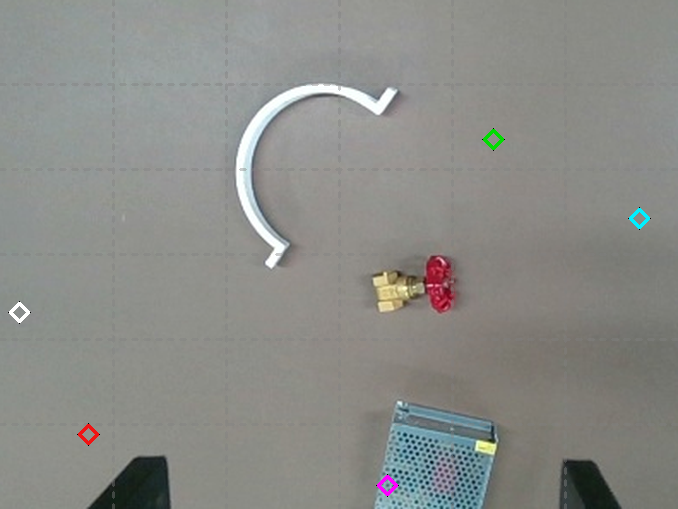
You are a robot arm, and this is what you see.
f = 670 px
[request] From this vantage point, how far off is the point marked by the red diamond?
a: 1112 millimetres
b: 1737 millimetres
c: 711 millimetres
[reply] c
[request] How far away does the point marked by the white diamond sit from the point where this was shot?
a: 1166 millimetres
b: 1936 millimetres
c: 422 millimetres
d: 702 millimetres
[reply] d
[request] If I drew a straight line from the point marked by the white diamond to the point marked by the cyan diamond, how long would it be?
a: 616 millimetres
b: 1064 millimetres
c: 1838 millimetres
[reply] a
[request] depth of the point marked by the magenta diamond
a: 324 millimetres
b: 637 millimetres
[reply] b
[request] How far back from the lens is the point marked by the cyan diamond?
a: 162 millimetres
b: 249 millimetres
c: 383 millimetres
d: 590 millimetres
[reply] d
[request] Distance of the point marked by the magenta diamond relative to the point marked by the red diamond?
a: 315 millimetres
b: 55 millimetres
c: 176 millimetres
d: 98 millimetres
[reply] a
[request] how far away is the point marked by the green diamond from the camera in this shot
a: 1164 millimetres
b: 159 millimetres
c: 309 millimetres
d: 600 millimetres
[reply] d
